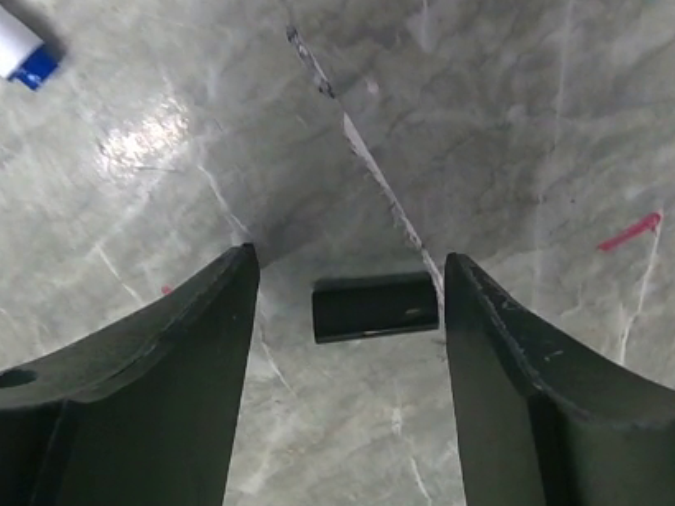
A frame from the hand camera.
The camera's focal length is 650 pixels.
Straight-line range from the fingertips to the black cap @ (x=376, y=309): 16mm.
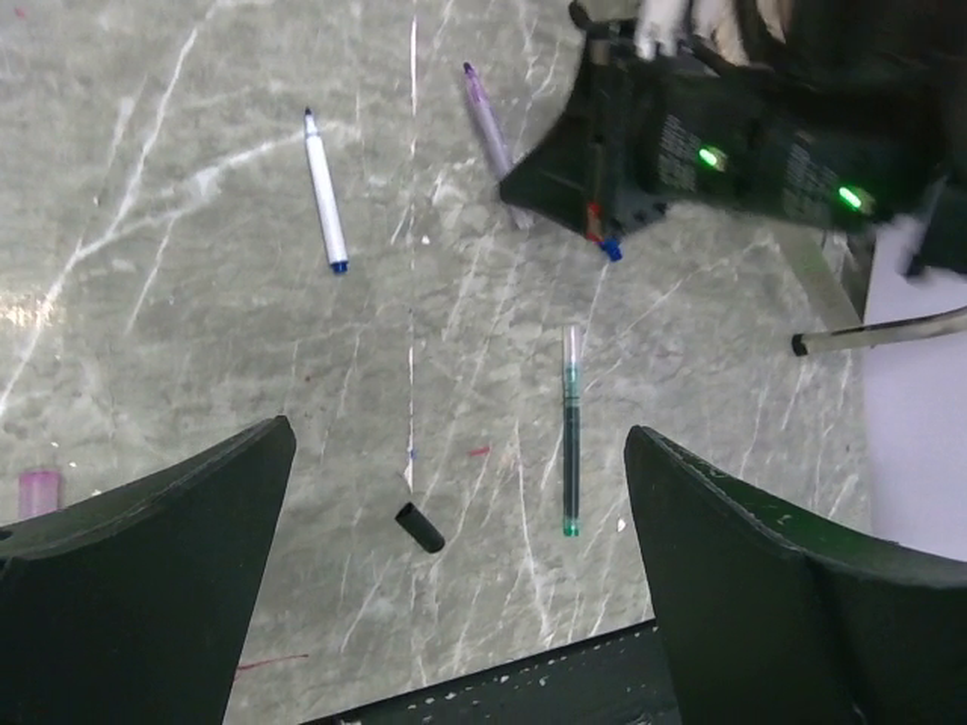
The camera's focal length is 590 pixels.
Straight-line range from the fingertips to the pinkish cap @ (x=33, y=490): 195mm.
